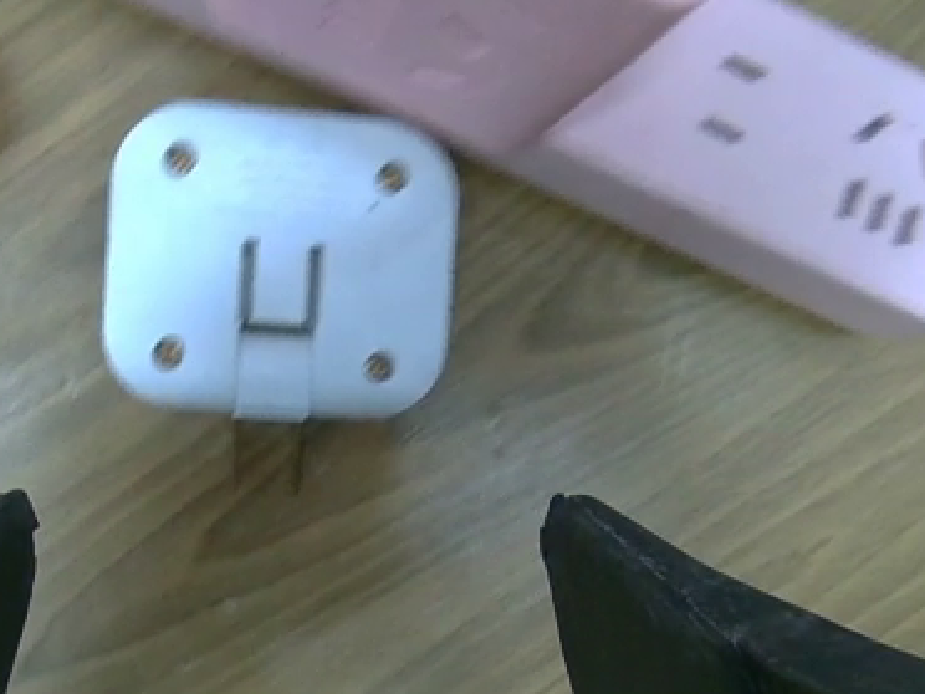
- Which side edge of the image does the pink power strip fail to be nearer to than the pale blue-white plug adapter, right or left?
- left
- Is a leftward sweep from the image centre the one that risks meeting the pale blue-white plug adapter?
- yes
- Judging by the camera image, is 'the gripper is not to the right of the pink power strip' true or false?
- true
